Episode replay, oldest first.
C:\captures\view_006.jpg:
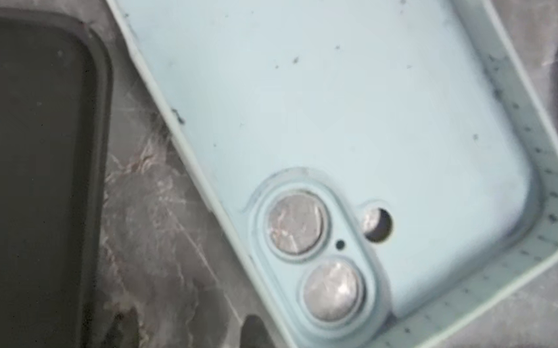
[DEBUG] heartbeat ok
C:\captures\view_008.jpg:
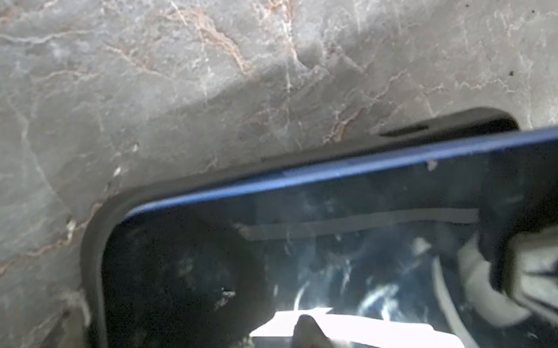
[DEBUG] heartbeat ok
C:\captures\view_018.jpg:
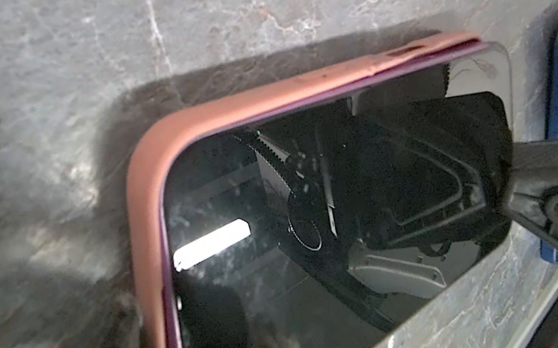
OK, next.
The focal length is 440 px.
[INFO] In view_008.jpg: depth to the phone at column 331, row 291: 12.3 cm
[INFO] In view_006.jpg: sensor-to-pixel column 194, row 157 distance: 10.4 cm
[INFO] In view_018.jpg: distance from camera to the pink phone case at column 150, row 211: 8.4 cm
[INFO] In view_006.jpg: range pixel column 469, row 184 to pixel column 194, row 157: 6.7 cm
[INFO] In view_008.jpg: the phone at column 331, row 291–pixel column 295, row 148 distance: 4.0 cm
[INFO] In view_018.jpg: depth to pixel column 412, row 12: 15.6 cm
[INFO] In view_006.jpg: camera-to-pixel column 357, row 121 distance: 11.1 cm
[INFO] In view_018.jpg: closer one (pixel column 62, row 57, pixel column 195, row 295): pixel column 62, row 57
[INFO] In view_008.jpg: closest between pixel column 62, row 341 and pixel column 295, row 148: pixel column 62, row 341
